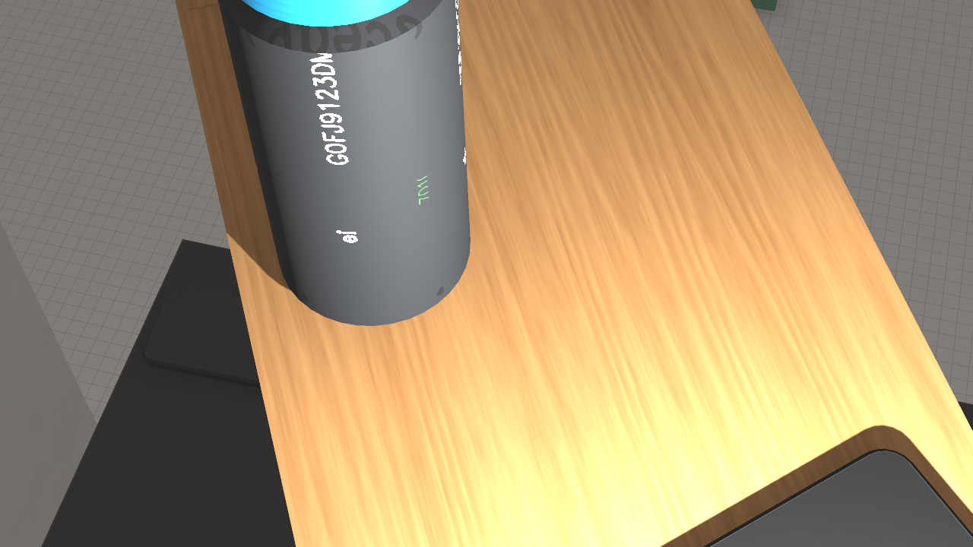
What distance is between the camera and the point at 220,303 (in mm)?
1144

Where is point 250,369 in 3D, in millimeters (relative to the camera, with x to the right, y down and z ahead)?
(-170, 69, 1111)

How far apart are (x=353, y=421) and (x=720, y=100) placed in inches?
7.03

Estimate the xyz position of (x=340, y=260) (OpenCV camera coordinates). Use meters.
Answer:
(-0.044, -0.004, 0.461)

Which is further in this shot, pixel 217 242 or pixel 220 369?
pixel 217 242

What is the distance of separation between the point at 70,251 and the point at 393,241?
157.7 centimetres

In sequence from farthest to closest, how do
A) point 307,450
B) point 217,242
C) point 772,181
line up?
1. point 217,242
2. point 772,181
3. point 307,450

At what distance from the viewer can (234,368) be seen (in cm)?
111.2

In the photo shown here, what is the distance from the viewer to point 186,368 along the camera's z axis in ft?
3.65

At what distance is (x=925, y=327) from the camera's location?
1859 millimetres

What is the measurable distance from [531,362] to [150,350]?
68.5cm

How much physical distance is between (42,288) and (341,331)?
1511mm

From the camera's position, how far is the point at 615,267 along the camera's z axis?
50.8cm

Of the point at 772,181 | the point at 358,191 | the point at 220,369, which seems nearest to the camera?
the point at 358,191

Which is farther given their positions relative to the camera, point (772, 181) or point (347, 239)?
point (772, 181)

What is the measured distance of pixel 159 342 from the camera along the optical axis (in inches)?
44.34

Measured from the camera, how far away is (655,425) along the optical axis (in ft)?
1.56

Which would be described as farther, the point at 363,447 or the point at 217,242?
the point at 217,242

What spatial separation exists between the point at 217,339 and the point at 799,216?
2.239ft

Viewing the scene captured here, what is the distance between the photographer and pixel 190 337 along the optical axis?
1128 mm

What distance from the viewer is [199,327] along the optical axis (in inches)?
44.59

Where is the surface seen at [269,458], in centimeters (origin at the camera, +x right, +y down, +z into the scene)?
(-15.2, 13.0, 108.0)

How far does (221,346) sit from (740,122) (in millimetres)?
655
